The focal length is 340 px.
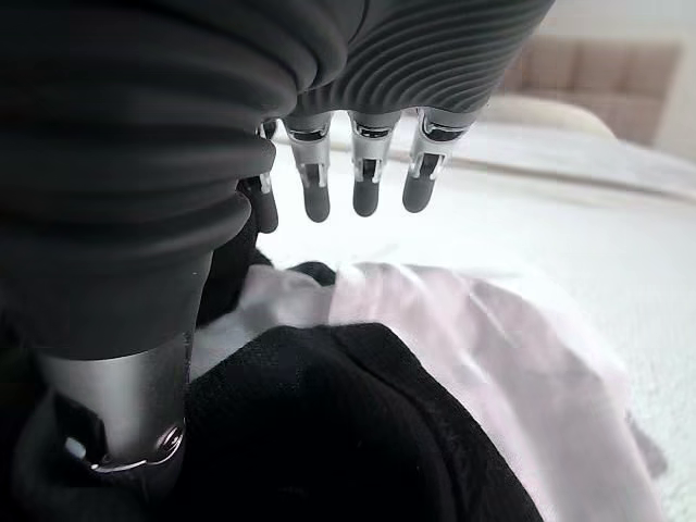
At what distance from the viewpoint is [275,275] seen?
0.162 meters

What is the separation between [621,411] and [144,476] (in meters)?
0.189

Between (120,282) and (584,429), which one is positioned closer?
(120,282)

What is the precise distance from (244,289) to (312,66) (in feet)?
0.350

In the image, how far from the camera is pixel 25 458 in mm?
69

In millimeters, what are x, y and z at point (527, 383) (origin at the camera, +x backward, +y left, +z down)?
(-164, -92, 50)

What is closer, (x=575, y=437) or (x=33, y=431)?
(x=33, y=431)

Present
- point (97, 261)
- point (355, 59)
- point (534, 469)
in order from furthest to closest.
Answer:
point (534, 469), point (355, 59), point (97, 261)

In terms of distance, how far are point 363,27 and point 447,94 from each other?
0.117ft

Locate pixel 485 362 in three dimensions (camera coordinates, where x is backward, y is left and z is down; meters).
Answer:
(-0.171, -0.075, 0.042)

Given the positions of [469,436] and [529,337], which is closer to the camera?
[469,436]

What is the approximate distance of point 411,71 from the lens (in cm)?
8.2

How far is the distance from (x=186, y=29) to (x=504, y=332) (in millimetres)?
186

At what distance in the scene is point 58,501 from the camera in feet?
0.229

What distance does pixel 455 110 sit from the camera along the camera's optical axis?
4.01 inches

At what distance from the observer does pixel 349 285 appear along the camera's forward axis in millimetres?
160

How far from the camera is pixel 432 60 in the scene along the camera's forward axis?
3.12 inches

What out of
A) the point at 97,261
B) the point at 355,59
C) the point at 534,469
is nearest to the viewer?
the point at 97,261

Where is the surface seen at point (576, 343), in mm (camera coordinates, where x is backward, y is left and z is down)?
(-179, -126, 34)

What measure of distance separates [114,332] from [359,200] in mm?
121

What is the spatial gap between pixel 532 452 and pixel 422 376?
73 millimetres

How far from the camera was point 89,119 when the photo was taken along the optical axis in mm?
45

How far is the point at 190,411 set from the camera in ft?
0.322
